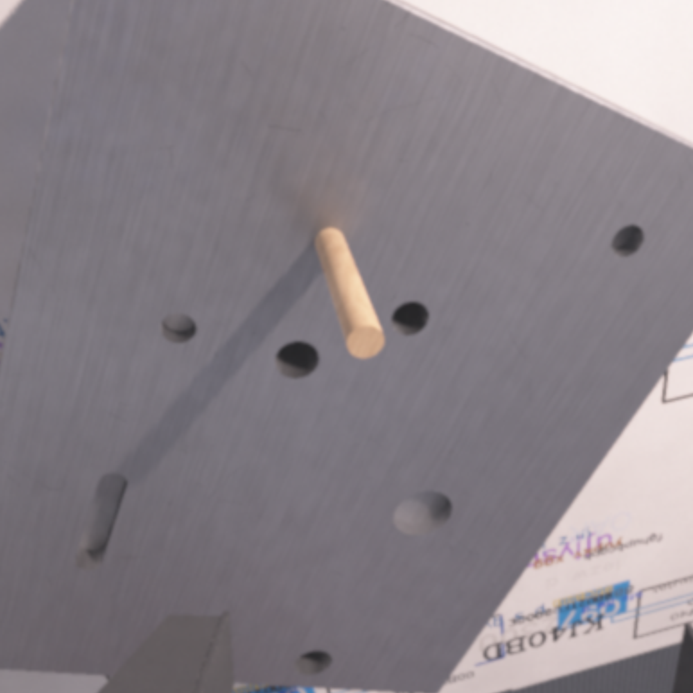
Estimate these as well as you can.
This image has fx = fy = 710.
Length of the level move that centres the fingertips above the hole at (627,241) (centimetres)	7
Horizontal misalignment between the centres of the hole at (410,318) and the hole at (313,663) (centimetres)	13
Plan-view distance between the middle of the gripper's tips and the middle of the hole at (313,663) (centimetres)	12
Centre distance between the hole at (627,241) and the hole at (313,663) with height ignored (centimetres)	17
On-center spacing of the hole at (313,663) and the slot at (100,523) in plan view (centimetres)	9
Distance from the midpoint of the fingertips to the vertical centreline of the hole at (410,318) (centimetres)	2
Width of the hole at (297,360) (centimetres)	1
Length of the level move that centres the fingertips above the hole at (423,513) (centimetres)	6
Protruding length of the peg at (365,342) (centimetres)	4
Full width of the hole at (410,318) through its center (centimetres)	1
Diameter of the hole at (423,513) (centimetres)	2
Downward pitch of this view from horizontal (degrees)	57
